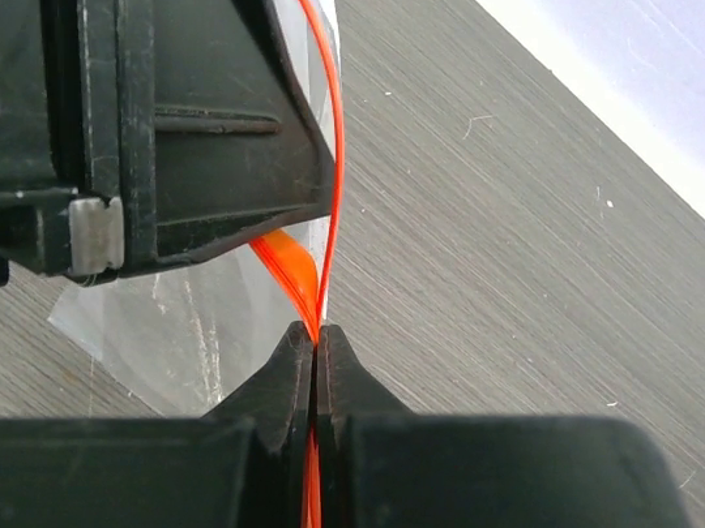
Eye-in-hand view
I'm wondering how far the spot at [521, 300] is from the spot at [525, 106]. In cm, please.
~21.9 cm.
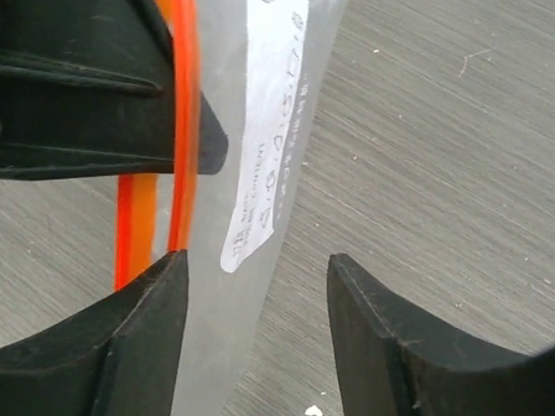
I'm wondering how far the spot at [112, 230] is from the spot at [397, 167]. In cm, please.
~22.8 cm.
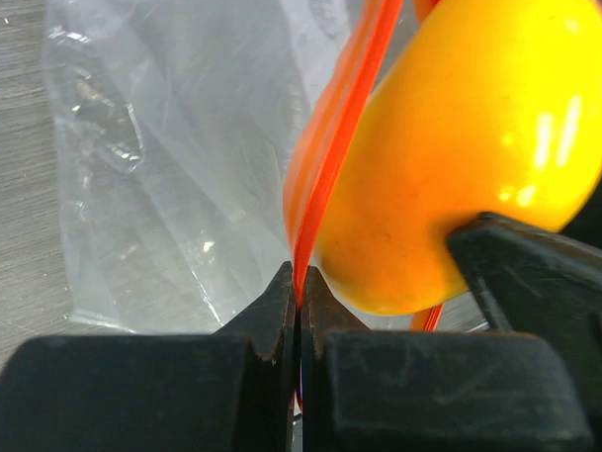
I'm wondering how far the spot at [81, 172] is from the spot at [212, 65]. In cm, please.
~12.3 cm.
